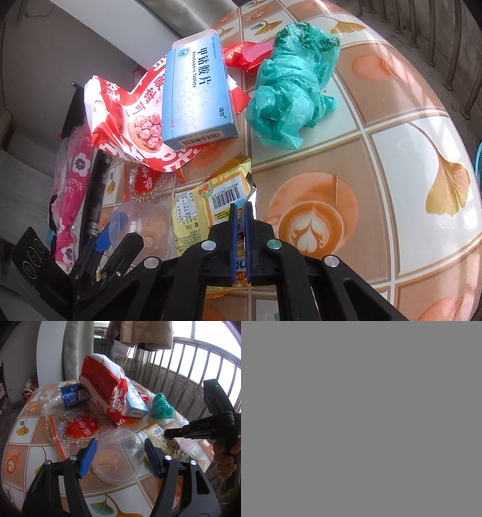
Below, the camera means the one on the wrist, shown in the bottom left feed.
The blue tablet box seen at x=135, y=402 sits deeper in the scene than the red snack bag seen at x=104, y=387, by 2.3 inches.
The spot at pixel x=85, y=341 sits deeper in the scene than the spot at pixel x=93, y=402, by 13.9 inches.
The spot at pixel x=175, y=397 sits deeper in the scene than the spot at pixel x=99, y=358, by 31.3 inches.
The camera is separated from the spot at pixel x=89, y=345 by 25.5 inches.
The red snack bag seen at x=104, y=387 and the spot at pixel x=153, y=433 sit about 5.3 inches from each other.
